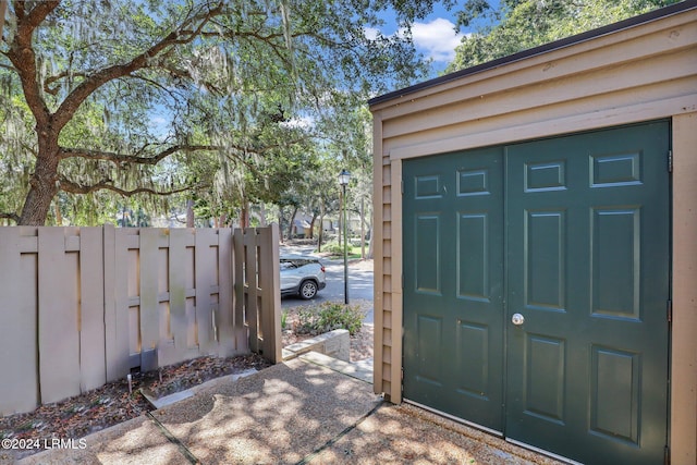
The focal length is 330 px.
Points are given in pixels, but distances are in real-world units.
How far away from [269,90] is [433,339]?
5378 millimetres

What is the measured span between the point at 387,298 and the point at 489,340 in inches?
32.9

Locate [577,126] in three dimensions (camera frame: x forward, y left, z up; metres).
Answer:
(1.91, -1.33, 0.61)

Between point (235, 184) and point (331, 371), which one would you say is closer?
point (331, 371)

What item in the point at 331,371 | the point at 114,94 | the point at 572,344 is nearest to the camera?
the point at 572,344

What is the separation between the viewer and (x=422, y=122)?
257 cm

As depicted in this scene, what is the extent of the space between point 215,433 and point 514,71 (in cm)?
311

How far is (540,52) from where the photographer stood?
6.57ft

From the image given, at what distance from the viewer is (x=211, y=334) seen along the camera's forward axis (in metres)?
3.44

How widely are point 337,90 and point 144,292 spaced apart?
457 centimetres

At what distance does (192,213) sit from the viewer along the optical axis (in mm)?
14289

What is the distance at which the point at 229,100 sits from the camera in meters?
5.52

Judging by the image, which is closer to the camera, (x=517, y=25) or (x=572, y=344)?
(x=572, y=344)

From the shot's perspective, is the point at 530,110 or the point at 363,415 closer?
the point at 530,110

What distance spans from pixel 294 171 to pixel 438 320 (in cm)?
693

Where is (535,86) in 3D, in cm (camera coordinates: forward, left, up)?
(208, -118, 92)

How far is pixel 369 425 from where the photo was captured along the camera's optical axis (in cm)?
236

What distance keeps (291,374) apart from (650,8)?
929 centimetres

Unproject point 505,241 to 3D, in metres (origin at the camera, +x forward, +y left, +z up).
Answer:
(2.18, -1.04, -0.06)

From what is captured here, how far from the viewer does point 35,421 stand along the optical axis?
2.29 metres

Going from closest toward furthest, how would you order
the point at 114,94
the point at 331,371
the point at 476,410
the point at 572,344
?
the point at 572,344, the point at 476,410, the point at 331,371, the point at 114,94

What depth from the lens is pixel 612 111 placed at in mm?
1811

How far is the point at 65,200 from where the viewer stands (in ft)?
28.2
